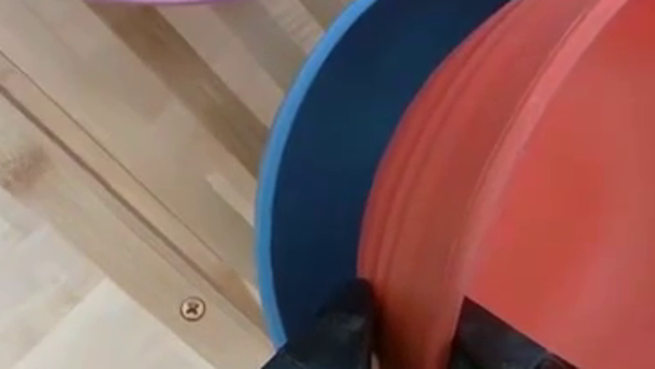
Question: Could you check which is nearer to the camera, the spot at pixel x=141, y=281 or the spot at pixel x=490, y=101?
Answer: the spot at pixel x=490, y=101

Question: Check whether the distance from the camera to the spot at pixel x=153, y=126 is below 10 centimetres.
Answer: no

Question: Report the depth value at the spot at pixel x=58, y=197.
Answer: about 18.2 centimetres

